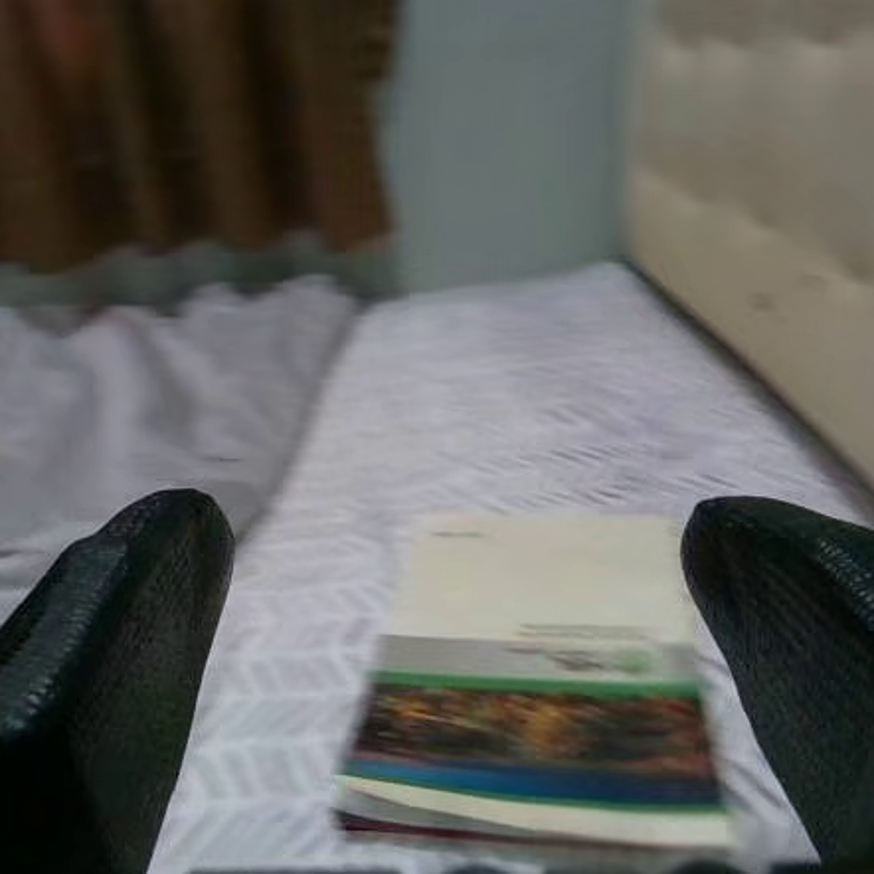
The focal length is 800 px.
> How wide must the gripper open to fit around the book located at (534, 712)? In inches, please.
7.7
> Along the viewing direction, how far away is the book located at (534, 712)? In inches, please.
18.4
